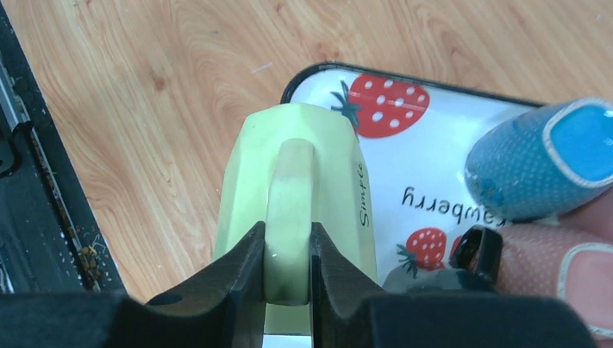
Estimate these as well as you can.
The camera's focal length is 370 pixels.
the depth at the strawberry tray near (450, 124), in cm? Depth: 33.2 cm.
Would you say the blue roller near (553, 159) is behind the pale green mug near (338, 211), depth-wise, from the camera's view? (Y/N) Y.
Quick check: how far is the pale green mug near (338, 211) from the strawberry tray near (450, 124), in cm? I'd say 21.1 cm.
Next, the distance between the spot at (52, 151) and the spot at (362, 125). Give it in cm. 31.5 cm
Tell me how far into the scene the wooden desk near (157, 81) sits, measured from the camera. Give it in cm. Somewhere near 37.2 cm.
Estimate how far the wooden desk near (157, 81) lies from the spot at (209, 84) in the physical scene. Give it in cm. approx 5.5 cm
